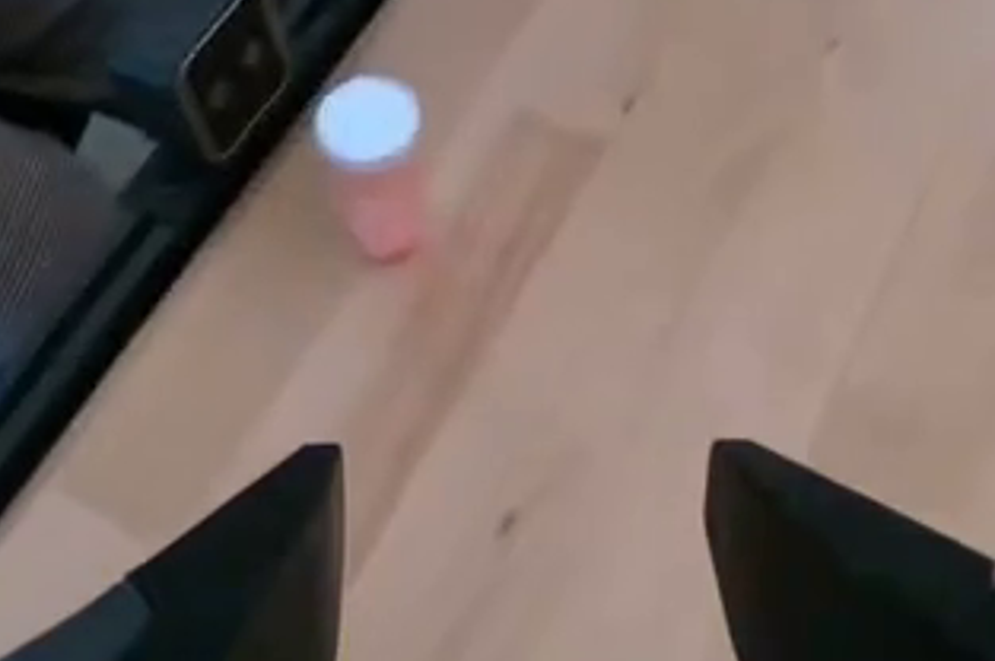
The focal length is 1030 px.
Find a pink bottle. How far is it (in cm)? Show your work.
Pixel: (370, 115)
Opposite edges: (331, 173), (417, 166)
Size in pixels = sqrt((417 - 331)^2 + (173 - 166)^2) = 86 px
Physical size ≈ 2.3 cm
Distance = focal length * physical size / size in pixels = 1030 * 2.3 / 86 = 27.5 cm
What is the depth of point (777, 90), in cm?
34.4
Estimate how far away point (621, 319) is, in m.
0.310
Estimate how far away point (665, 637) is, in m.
0.270
